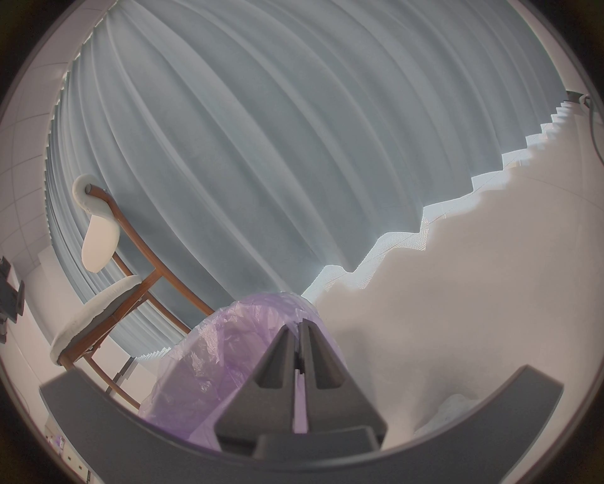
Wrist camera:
Query: Taking the point at 397,108 as the closer one, how much farther is the point at 219,248 (millimetres)? Leave out the unit.
Result: 234
Query: Please tell me whether the point at 434,297 or the point at 203,142 is farther from the camera.
Result: point at 203,142
Query: Is the point at 201,290 less than 700 millimetres out from the lens?
Result: Yep.
